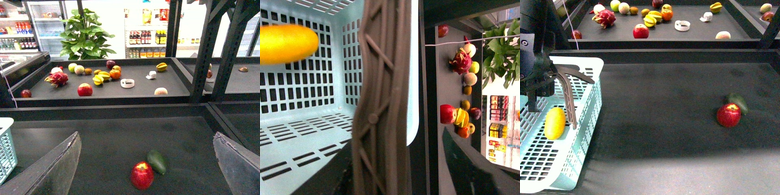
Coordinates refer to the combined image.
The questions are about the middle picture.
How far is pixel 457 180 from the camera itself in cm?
7.9

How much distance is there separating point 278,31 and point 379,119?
0.255 metres

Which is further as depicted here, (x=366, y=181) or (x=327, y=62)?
(x=327, y=62)

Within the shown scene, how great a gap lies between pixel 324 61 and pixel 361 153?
0.320 metres

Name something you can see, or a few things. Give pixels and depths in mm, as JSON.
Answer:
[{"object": "handle", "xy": [377, 102], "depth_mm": 65}]

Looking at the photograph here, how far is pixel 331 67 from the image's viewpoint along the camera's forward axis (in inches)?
13.88

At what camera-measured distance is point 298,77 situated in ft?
1.004

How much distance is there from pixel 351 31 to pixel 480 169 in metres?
0.334

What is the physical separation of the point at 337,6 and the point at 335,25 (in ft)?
0.159

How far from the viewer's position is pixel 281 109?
0.944 ft

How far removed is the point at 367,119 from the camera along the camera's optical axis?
0.067m

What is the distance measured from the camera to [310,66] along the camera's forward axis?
32.0cm

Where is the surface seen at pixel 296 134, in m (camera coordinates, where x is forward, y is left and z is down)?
(0.243, 0.141, 0.053)

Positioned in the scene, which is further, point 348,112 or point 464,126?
point 464,126

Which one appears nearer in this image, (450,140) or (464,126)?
(450,140)

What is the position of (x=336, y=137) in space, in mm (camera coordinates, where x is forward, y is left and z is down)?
(246, 82, 57)

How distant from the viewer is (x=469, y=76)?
3.329 ft

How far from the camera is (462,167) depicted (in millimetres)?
73
